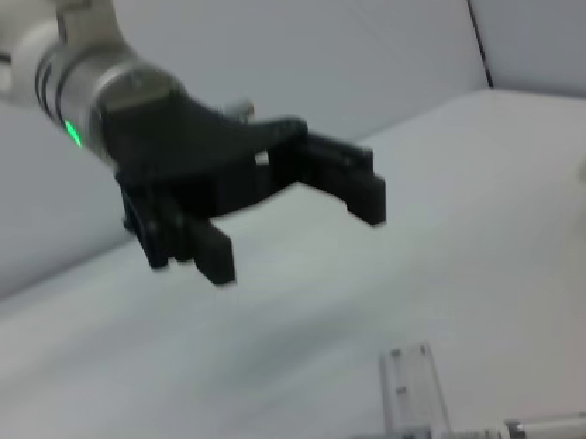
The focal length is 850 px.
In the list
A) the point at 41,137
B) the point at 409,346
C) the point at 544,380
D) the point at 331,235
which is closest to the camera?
the point at 544,380

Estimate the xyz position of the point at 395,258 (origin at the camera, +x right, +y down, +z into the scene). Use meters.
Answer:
(0.073, 0.028, 0.617)

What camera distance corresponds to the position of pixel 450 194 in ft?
2.281

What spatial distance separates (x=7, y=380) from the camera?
63.9 cm

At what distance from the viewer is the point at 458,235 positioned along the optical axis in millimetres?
617

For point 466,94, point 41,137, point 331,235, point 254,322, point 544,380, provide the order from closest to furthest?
1. point 544,380
2. point 254,322
3. point 331,235
4. point 41,137
5. point 466,94

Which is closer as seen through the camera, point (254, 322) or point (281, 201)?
point (254, 322)

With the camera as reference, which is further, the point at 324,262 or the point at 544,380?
the point at 324,262

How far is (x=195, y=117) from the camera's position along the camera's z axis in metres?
0.399

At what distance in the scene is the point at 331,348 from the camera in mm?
523

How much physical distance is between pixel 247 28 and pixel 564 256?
1.449 feet

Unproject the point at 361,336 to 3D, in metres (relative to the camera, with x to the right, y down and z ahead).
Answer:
(0.042, 0.072, 0.525)

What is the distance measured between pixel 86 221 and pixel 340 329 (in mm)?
390

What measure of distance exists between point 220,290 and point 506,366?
0.277 metres

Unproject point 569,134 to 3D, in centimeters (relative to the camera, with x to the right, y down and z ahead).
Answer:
(23.2, -7.2, 73.4)

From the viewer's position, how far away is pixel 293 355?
0.531 m

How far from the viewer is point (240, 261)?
711mm

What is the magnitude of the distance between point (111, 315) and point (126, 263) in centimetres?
11.7

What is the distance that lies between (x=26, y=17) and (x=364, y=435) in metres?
0.296

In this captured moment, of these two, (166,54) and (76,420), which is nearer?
(76,420)

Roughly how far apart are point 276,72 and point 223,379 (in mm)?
430

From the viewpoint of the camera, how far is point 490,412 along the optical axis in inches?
16.32

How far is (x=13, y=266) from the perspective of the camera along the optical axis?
32.60 inches
